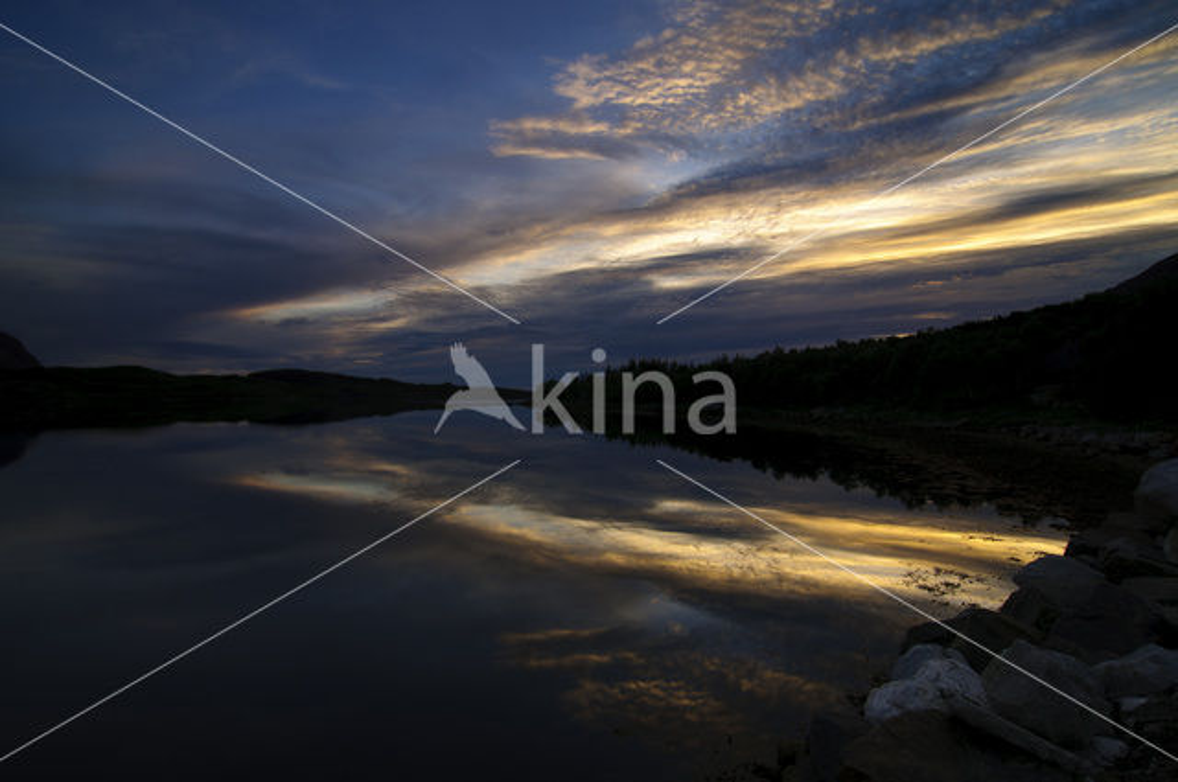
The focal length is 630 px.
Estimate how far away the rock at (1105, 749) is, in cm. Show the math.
Edges: (1086, 750), (1129, 750)
True size: about 30.5 cm
Size in the image = 1129 - 1086 = 43 px
Distance from the camera = focal length * true size / size in the image = 630 * 30.5 / 43 = 446.9 cm
